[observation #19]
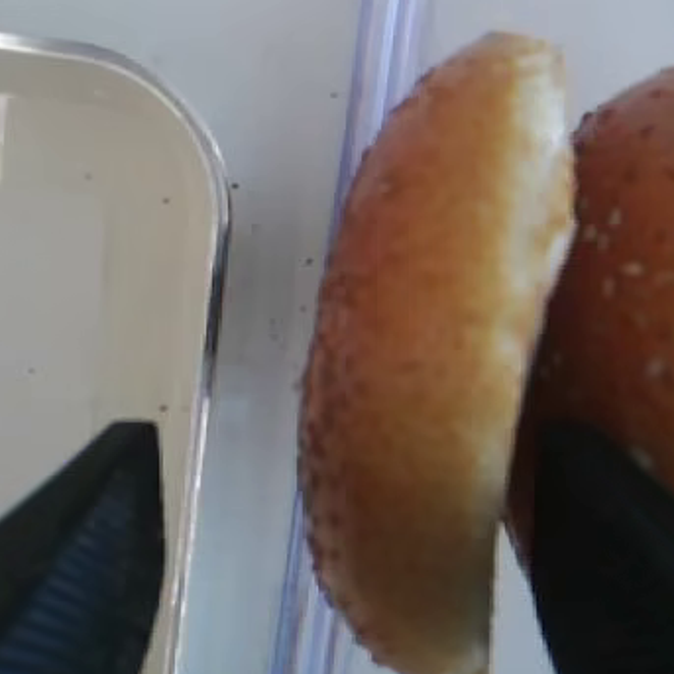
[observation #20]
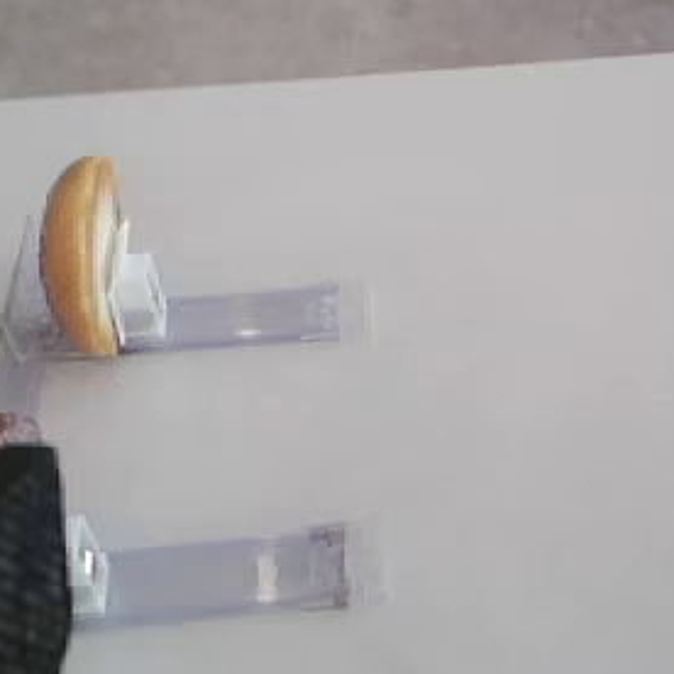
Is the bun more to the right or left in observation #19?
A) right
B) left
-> A
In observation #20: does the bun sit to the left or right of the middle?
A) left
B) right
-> A
